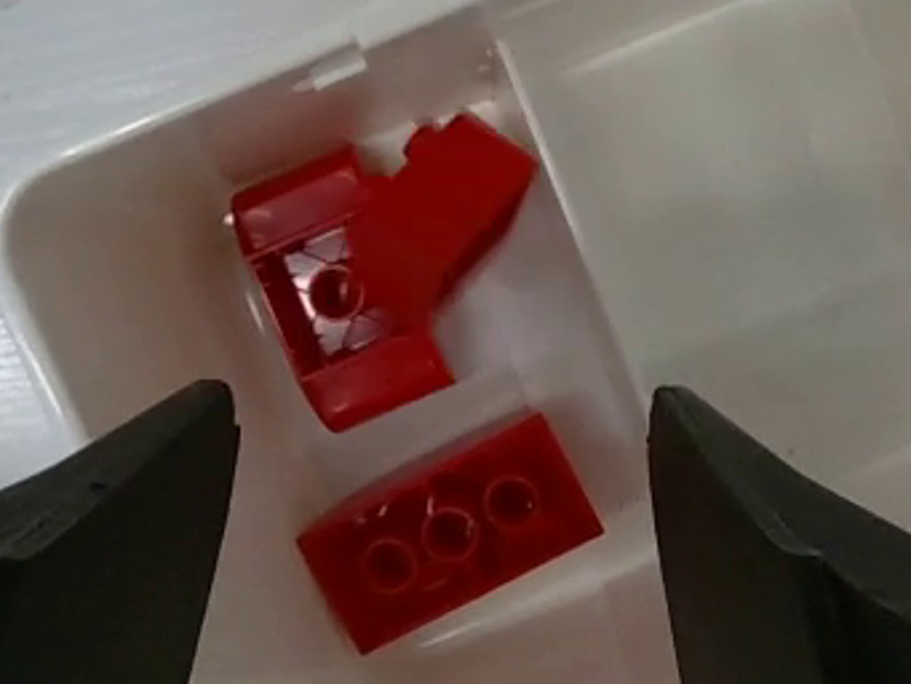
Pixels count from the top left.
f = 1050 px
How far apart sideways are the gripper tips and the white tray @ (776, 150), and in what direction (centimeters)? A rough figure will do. right by 8 centimeters
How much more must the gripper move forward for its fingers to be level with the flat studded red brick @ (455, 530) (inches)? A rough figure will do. 1 inch
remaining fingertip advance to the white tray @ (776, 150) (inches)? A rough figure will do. 4 inches
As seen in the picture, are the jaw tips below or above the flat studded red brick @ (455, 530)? above
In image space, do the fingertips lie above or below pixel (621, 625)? above
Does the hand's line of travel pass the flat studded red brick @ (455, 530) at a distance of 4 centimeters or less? no
